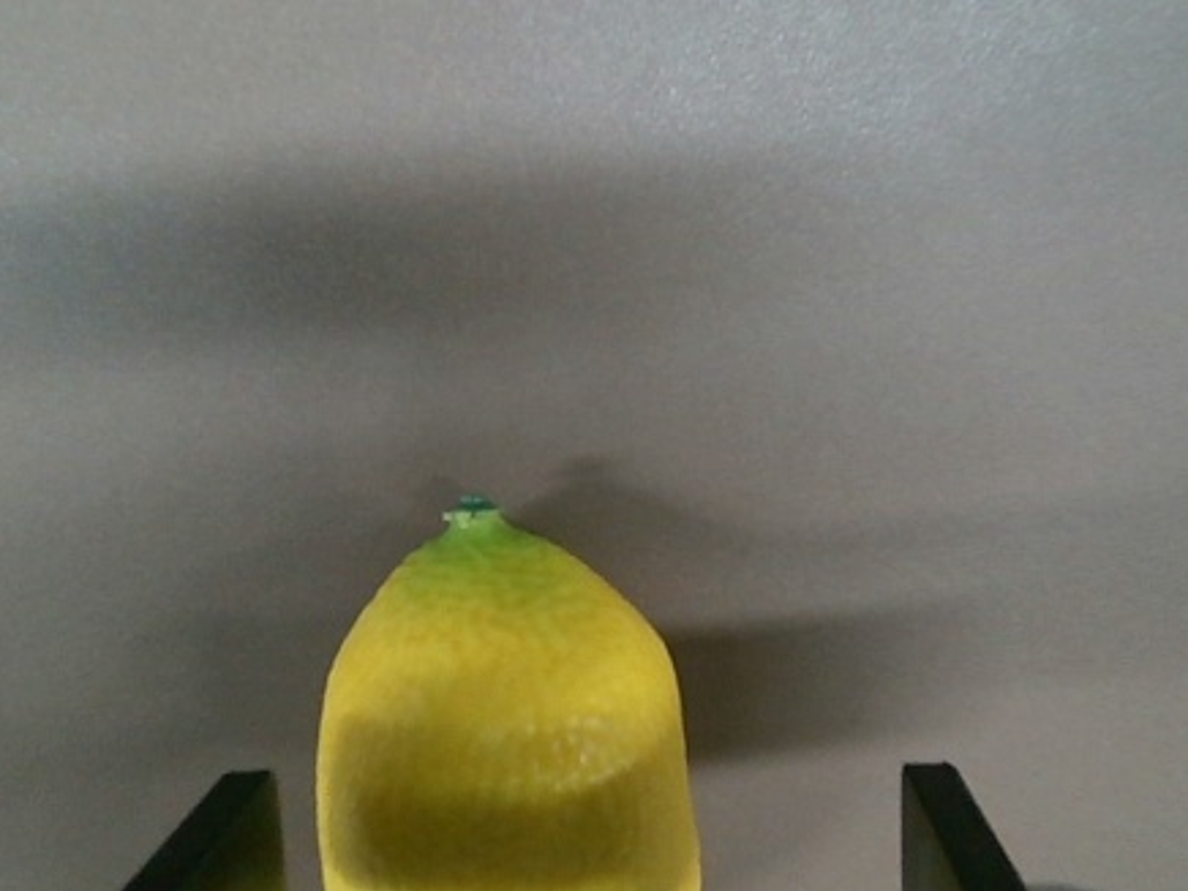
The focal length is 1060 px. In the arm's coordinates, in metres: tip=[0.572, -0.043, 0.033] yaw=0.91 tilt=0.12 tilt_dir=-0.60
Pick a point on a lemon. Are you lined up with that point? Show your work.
Lemon: at (508, 840)
Going straight down, the gripper lands at: (593, 780)
Gap right in the image ≈ -0.011 m
Gap up in the image ≈ 0.001 m
Image right, in the arm's axes = (cos(yaw), sin(yaw)) = (cos(0.91), sin(0.91)) = (0.614, 0.790)
Image up, in the arm's axes = (-sin(yaw), cos(yaw)) = (-0.790, 0.614)
Move = gap right × image right + gap up × image up = -0.011 × (0.614, 0.790) + 0.001 × (-0.790, 0.614) = (-0.008, -0.008) m
Target = tip + move = (0.572, -0.043) + (-0.008, -0.008) = (0.564, -0.051) m
Length of the move = √((-0.008)² + (-0.008)²) = 0.011 m
Lined up (within 0.02 m)? 0.011 < 0.02, so yes
